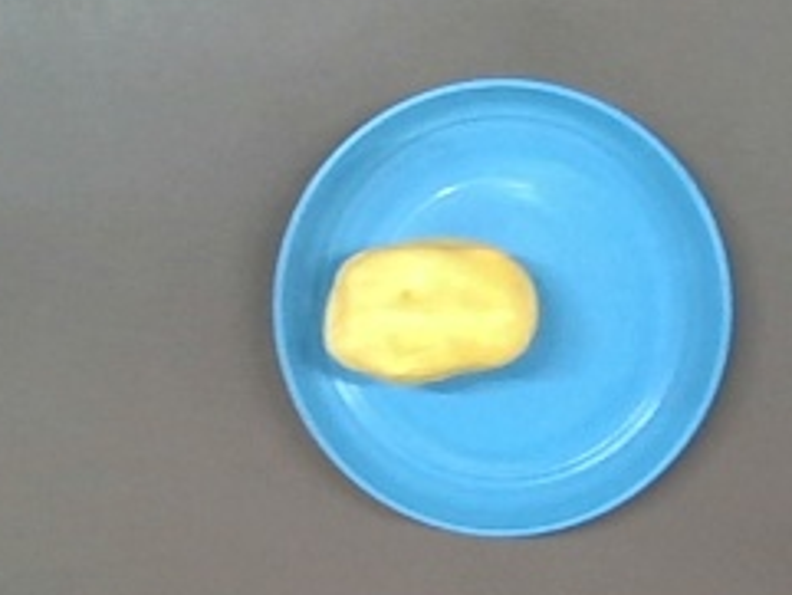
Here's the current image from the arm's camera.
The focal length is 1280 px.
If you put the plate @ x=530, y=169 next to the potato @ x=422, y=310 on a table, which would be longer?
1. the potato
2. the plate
2. the plate
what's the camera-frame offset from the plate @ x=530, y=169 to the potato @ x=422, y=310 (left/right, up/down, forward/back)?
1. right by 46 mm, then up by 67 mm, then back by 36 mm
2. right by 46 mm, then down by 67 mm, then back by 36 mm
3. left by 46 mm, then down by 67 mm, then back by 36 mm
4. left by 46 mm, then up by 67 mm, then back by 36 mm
3. left by 46 mm, then down by 67 mm, then back by 36 mm
